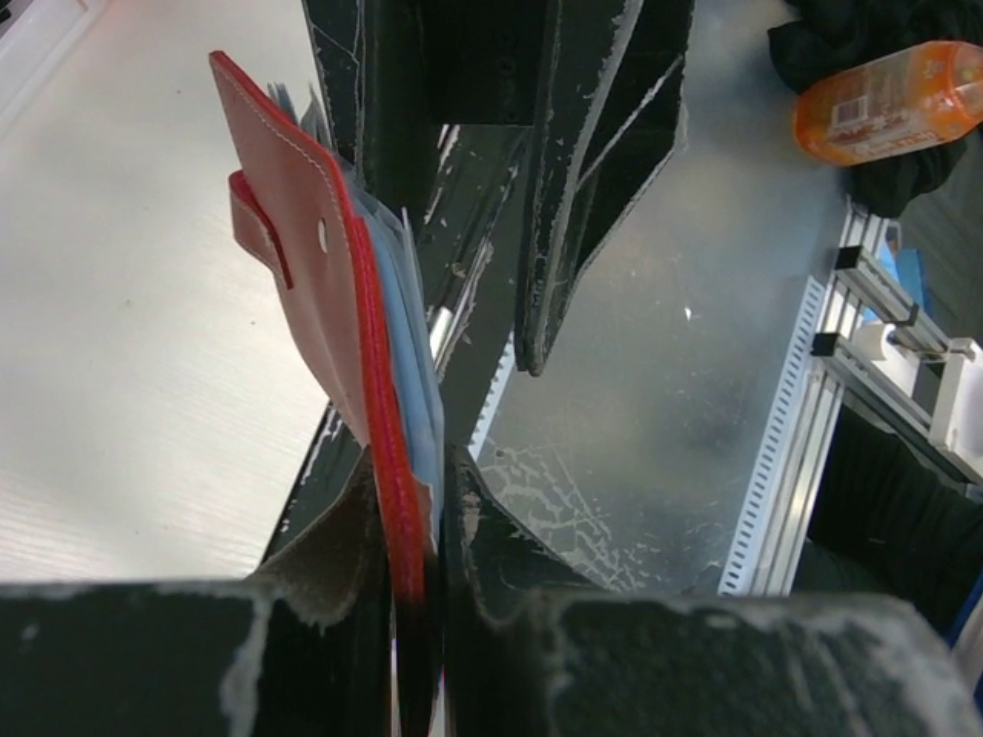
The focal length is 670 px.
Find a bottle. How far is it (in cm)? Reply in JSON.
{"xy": [903, 103], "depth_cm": 62.8}
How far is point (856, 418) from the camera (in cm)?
99.0
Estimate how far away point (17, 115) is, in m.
0.36
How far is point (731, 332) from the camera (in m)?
0.68
